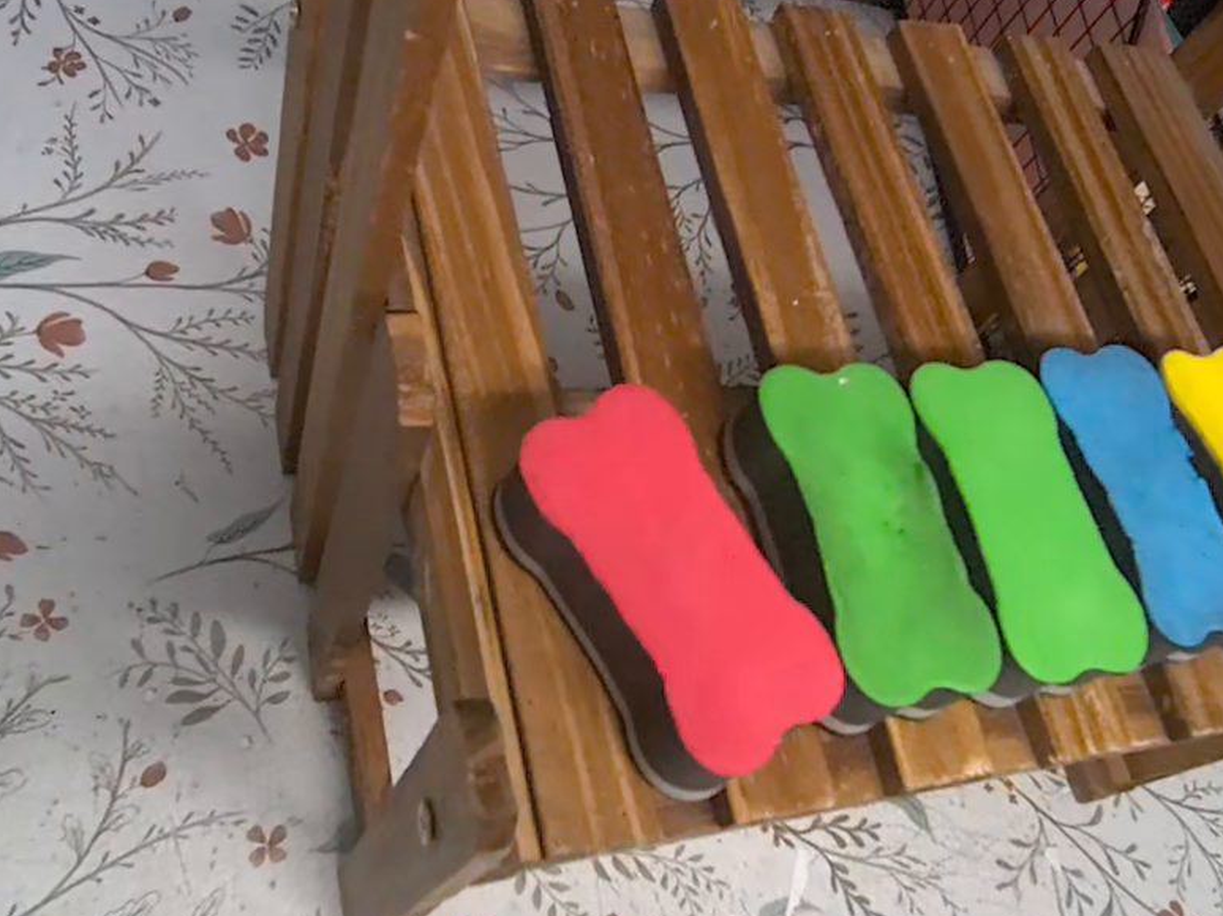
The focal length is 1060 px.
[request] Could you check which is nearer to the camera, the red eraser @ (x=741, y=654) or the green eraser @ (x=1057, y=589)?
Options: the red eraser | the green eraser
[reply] the red eraser
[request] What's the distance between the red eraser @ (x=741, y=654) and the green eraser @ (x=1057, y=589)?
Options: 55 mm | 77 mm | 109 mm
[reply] 77 mm
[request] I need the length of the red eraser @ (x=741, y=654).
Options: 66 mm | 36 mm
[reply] 66 mm
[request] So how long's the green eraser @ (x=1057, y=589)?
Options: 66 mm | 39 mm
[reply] 66 mm
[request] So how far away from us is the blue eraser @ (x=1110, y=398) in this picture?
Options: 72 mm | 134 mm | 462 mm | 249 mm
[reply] 249 mm
